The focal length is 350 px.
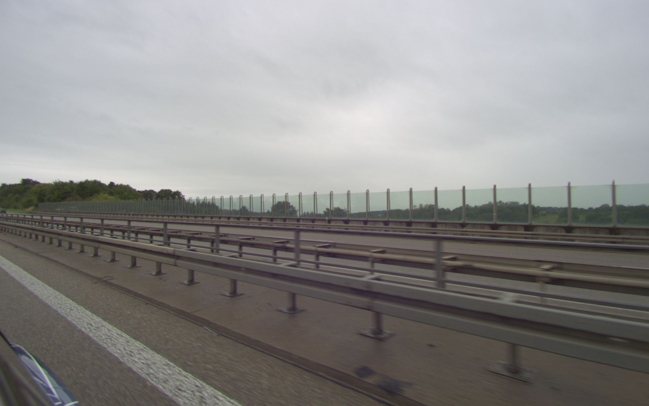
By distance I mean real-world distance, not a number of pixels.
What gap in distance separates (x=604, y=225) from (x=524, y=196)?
13.7 feet

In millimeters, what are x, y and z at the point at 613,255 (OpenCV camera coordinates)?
(12626, 2251, 15430)

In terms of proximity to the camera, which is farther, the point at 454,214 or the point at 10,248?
the point at 454,214

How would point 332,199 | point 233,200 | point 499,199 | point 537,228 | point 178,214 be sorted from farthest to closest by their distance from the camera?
point 178,214, point 233,200, point 332,199, point 499,199, point 537,228

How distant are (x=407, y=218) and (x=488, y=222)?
5.85 meters

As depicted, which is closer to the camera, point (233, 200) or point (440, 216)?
point (440, 216)

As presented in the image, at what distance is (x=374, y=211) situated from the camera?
2903cm

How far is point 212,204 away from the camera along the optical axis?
4498 centimetres

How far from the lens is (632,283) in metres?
4.00

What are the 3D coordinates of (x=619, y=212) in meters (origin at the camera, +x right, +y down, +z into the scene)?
(15.80, 0.47, 18.85)

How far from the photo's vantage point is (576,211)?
20.2 meters

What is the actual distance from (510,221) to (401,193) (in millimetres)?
7963

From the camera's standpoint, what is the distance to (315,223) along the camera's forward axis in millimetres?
32937

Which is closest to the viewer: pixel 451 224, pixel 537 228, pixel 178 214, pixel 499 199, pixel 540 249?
pixel 540 249

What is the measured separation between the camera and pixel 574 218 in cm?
2050

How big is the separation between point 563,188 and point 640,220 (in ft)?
12.2

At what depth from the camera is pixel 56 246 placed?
12.7 metres

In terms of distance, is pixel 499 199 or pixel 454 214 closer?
pixel 499 199

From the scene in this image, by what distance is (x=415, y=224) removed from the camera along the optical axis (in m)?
26.4

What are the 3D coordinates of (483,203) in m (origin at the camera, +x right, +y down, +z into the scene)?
(10.64, 0.00, 23.45)

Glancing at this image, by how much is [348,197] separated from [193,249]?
19.1 meters

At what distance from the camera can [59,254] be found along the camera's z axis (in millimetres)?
10242

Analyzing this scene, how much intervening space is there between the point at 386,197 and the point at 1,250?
2311cm
